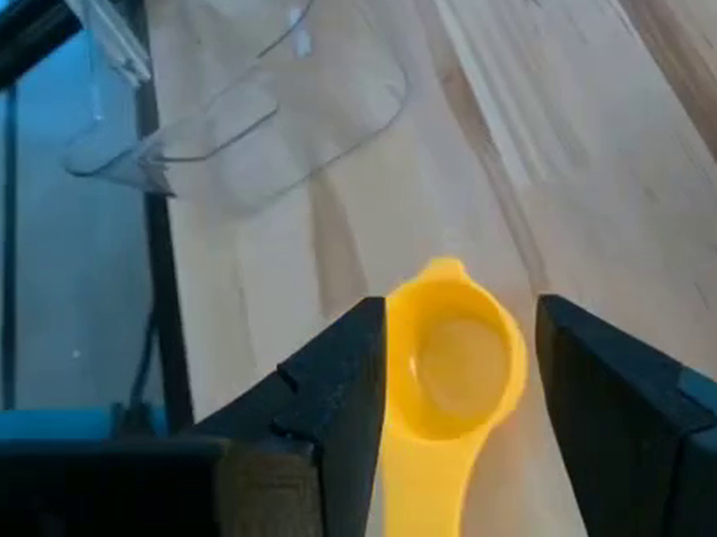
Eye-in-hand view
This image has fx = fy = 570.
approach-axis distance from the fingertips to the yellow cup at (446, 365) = 13.9 cm
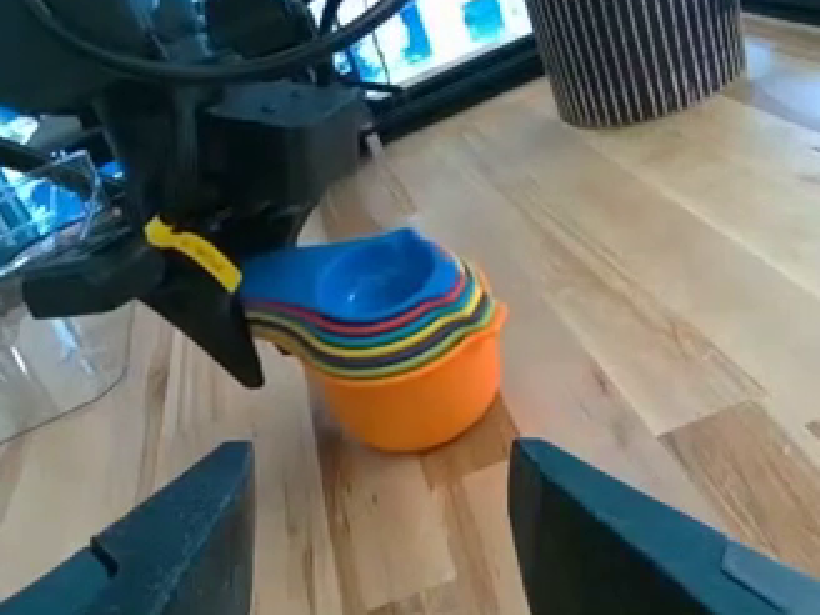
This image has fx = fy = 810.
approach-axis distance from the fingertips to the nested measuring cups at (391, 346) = 20.9 cm
